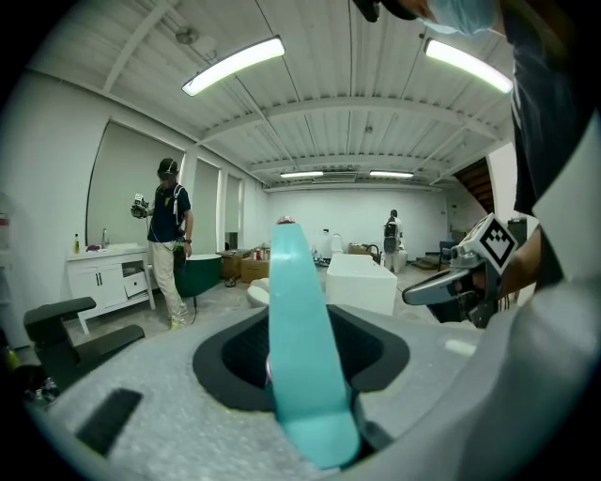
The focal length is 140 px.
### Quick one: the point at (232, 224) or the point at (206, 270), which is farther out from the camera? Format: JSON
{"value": "point at (232, 224)"}

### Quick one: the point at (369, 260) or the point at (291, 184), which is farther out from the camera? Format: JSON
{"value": "point at (291, 184)"}

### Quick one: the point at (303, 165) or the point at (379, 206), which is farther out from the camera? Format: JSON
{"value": "point at (379, 206)"}

